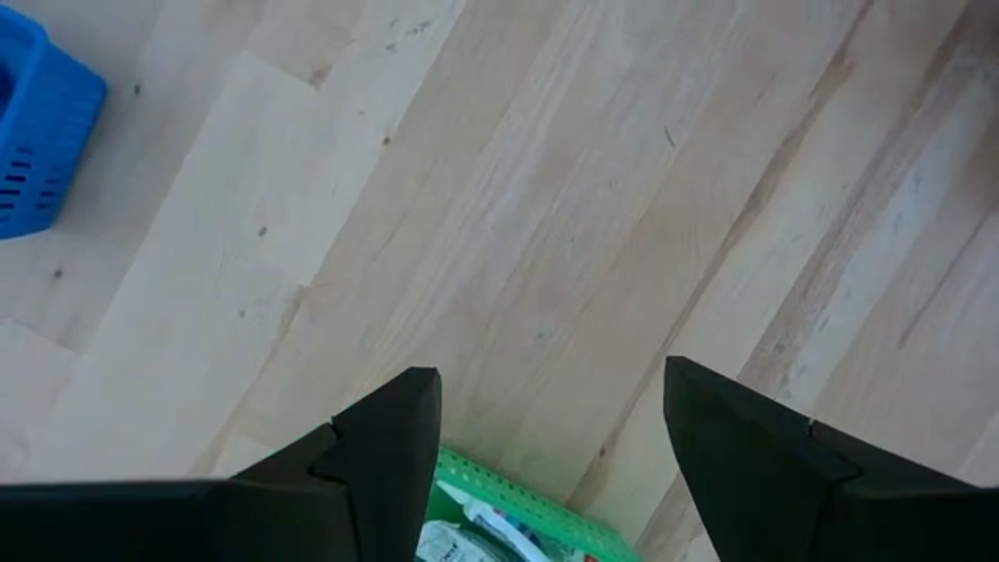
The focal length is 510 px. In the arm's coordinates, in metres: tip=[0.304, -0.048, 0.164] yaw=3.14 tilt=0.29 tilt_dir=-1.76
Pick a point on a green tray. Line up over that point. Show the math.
Green tray: pixel (556, 523)
Spot straight below the gripper: (506, 301)
Error right in the image ≈ 0.023 m
Error up in the image ≈ -0.110 m
Image right, in the arm's axes = (cos(yaw), sin(yaw)) = (cos(3.14), sin(3.14)) = (-1.000, 0.002)
Image up, in the arm's axes = (-sin(yaw), cos(yaw)) = (-0.002, -1.000)
Move = error right * image right + error up * image up = 0.023 * (-1.000, 0.002) + (-0.110) * (-0.002, -1.000) = (-0.023, 0.110) m
Target = tip + move = (0.304, -0.048) + (-0.023, 0.110) = (0.281, 0.062) m
Length of the move = sqrt((-0.023)^2 + 0.110^2) = 0.112 m
Lined up already (within 0.02 m)? 0.112 >= 0.02, so no
